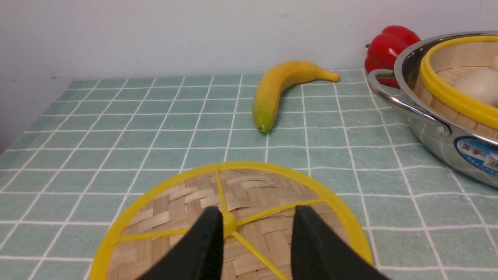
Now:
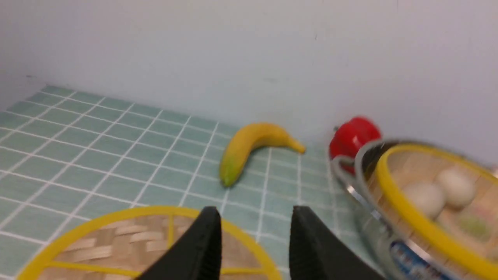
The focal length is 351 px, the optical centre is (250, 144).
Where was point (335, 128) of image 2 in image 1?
[366, 46]
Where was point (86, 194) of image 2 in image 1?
[135, 172]
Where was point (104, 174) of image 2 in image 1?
[146, 150]
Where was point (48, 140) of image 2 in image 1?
[86, 133]
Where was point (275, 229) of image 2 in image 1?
[326, 159]
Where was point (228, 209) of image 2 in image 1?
[273, 153]
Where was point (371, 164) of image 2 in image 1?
[414, 70]
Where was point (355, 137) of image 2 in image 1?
[390, 48]
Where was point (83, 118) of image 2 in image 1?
[112, 104]
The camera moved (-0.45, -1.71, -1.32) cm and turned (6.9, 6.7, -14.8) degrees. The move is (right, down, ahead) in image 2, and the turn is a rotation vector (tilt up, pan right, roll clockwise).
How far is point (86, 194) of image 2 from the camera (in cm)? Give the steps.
Same point in image 1: (135, 172)
Lens distortion: small
Corrected for the turn = (135, 172) rotated by (-6.9, -6.7, 14.8) degrees = (77, 179)
Shift in y = 179 − 194 = -15 px
Pixels from centre = 179 − 144 = 35 px
Depth = (focal length × move down − pixels from centre × move ahead) / shift = (351 × (-1.71) − 35 × (-1.32)) / (-15) = (-600.21 − (-46.2)) / (-15) = -554.01 / (-15) = 36.9 cm
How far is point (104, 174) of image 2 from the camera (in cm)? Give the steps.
Same point in image 1: (146, 150)
Lens distortion: small
Corrected for the turn = (146, 150) rotated by (-6.9, -6.7, 14.8) degrees = (96, 160)
Shift in y = 160 − 174 = -14 px
Pixels from centre = 160 − 144 = 16 px
Depth = (focal length × move down − pixels from centre × move ahead) / shift = (351 × (-1.71) − 16 × (-1.32)) / (-14) = (-600.21 − (-21.12)) / (-14) = -579.09 / (-14) = 41.4 cm
